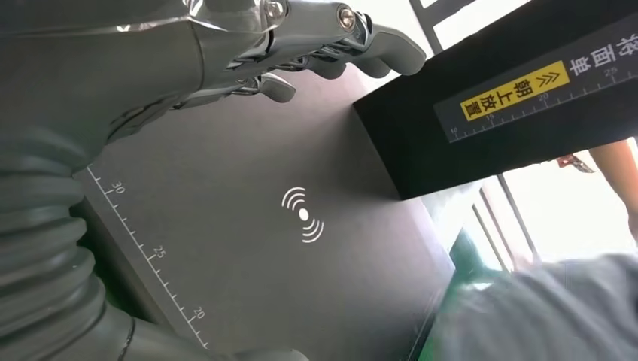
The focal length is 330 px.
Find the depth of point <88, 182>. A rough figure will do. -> I'd estimate 0.22 m.
